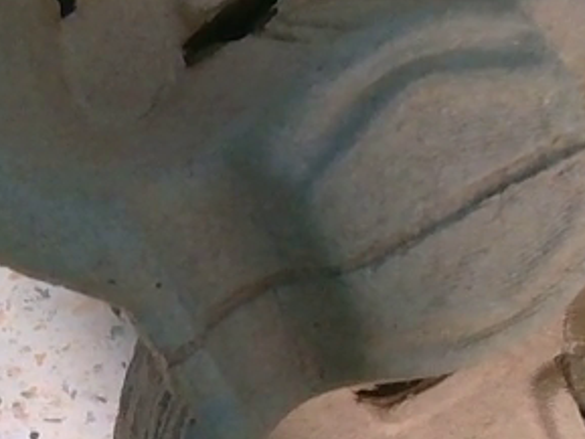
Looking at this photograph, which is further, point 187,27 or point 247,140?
point 187,27

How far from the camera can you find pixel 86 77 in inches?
4.35

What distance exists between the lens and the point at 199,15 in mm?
114

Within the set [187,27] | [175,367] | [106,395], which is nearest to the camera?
[175,367]

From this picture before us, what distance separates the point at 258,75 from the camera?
9.3 centimetres

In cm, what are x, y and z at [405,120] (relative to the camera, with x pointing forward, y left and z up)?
(8.2, -1.1, 1.0)

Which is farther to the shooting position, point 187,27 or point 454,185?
point 187,27

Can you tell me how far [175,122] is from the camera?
9.7 centimetres

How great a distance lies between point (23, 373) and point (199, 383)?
3.77 inches

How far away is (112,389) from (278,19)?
94 mm

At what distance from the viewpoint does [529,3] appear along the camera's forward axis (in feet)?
0.30

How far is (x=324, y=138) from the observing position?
81 mm

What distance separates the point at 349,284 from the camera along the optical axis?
81 millimetres

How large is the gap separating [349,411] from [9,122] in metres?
0.07

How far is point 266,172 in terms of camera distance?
0.08 metres

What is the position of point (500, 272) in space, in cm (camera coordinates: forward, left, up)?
(8.7, -2.2, -0.6)

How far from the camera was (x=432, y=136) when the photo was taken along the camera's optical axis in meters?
0.08

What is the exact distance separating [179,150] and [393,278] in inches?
1.04

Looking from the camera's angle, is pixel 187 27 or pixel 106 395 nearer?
pixel 187 27

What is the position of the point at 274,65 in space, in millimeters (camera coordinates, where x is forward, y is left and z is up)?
(92, 2, 17)

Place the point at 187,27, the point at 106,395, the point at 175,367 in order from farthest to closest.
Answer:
1. the point at 106,395
2. the point at 187,27
3. the point at 175,367

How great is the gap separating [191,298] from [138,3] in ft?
0.17

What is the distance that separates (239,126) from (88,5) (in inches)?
1.60
